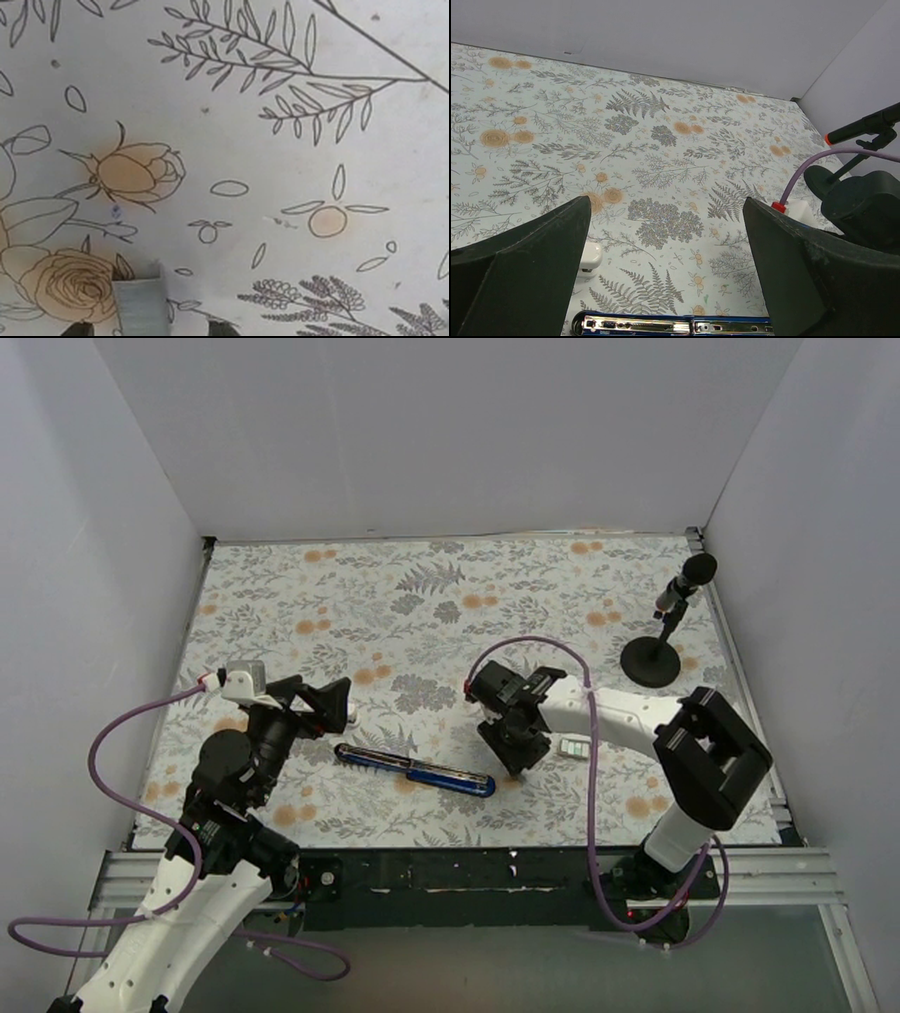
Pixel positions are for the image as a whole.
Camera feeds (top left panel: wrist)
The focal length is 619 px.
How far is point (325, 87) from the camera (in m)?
0.123
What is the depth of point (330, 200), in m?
0.141
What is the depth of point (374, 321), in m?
0.168
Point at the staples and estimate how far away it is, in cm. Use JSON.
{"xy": [141, 312], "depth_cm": 16.0}
